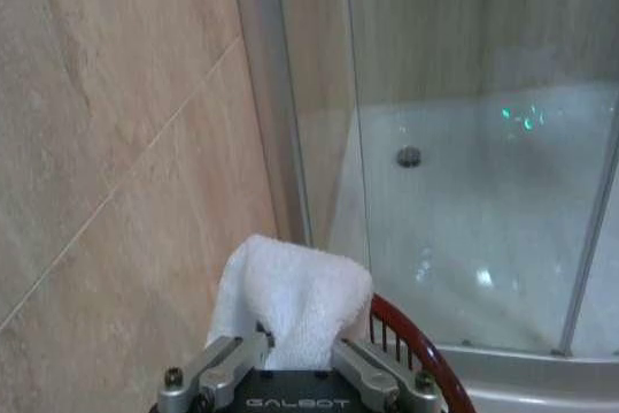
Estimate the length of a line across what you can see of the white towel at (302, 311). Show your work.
Physical span ≈ 7.3 cm
Opposite edges: (220, 290), (367, 328)
Span in pixels = √((367 − 220)² + (328 − 290)²) = 152 px
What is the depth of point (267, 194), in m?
0.488
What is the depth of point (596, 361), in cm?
52.0
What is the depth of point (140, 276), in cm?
26.7
